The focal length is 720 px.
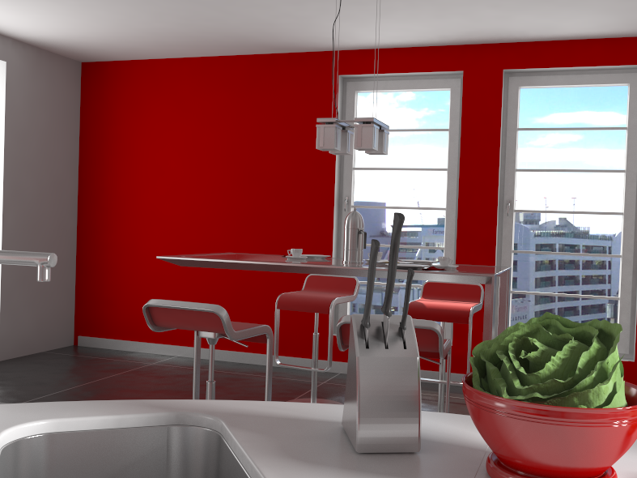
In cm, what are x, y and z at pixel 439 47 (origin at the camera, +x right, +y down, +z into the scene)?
(93, -147, 551)

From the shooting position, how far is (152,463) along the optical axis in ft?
3.75

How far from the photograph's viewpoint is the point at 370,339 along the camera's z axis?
1.01 metres

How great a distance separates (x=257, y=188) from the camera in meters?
6.05

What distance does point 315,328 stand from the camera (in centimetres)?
465

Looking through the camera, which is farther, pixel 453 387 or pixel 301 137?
pixel 301 137

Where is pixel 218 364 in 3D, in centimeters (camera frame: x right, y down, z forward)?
(-84, 104, 601)

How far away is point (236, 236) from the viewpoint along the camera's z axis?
612 cm

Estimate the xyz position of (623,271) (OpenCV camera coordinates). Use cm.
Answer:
(222, 24, 515)

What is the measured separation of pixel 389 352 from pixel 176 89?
5667mm

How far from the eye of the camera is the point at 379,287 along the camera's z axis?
5.81 metres

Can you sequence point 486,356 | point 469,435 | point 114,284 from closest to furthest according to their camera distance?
point 486,356, point 469,435, point 114,284

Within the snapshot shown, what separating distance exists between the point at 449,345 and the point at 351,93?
3.40m

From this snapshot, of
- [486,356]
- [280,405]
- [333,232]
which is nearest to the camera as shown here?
[486,356]

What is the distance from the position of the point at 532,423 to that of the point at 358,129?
2.87 meters

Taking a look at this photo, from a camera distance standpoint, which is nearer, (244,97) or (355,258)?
(355,258)

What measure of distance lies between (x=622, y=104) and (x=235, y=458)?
194 inches

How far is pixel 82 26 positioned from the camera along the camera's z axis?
5.40 meters

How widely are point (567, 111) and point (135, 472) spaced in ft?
16.0

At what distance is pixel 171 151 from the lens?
249 inches

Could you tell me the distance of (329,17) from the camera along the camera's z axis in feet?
16.0

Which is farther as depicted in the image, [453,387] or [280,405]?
[453,387]

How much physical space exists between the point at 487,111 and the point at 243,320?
263 cm
